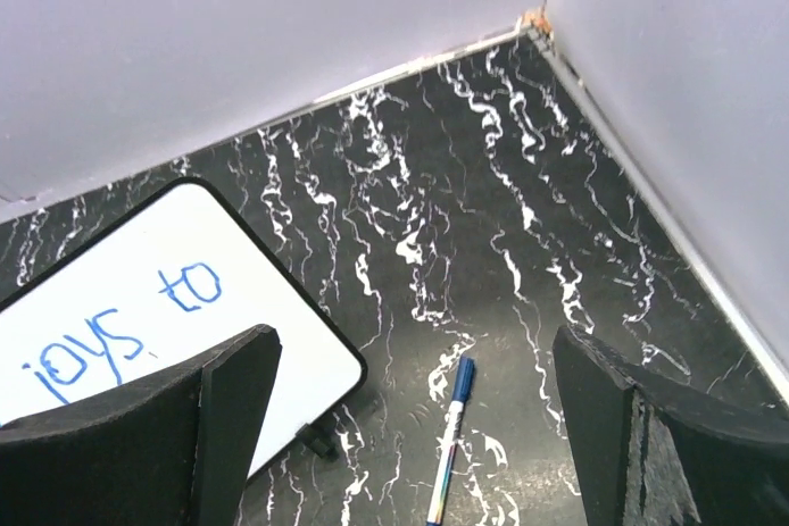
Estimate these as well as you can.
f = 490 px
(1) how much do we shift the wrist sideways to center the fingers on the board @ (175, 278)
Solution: left: 6.8 in
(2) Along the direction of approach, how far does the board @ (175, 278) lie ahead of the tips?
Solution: 5.4 in
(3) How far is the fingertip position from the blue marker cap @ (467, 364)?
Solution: 11.0 in
